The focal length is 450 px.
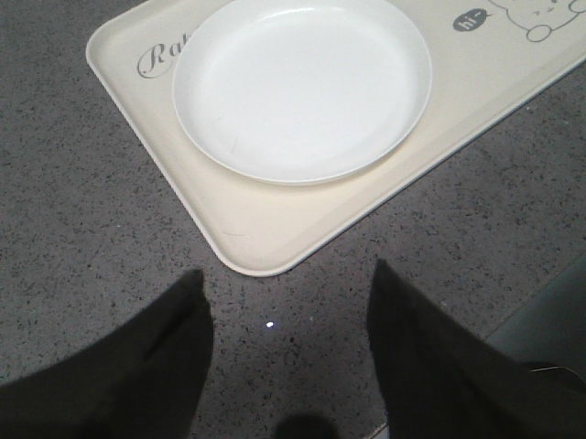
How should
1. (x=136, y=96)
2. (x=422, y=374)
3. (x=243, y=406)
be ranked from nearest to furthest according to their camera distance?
1. (x=422, y=374)
2. (x=243, y=406)
3. (x=136, y=96)

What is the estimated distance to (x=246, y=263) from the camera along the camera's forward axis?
275 millimetres

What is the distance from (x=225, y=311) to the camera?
265 millimetres

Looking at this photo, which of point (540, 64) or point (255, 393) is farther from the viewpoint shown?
point (540, 64)

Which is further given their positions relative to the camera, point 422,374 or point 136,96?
point 136,96

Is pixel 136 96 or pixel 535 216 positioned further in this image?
pixel 136 96

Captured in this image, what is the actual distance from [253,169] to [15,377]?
185 millimetres

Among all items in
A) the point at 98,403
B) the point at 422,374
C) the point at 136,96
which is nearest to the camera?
the point at 98,403

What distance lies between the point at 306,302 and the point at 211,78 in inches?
7.40

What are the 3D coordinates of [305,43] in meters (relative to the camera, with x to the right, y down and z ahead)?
(0.009, -0.122, 0.354)

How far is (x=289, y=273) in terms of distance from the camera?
0.888ft

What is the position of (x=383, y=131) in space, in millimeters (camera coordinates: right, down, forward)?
(61, -47, 307)

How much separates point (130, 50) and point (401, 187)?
0.250 metres

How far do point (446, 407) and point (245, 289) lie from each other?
20.0cm

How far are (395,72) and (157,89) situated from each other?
0.181 metres

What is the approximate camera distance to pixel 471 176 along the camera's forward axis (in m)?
0.290

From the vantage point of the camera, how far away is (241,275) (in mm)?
274

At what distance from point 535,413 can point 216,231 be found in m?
0.240

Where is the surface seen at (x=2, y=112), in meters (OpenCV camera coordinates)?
(-0.230, -0.068, 0.357)

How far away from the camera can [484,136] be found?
30.3cm

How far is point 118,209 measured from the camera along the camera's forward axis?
1.000 feet

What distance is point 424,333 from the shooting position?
0.087 m

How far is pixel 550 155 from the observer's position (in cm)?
29.1
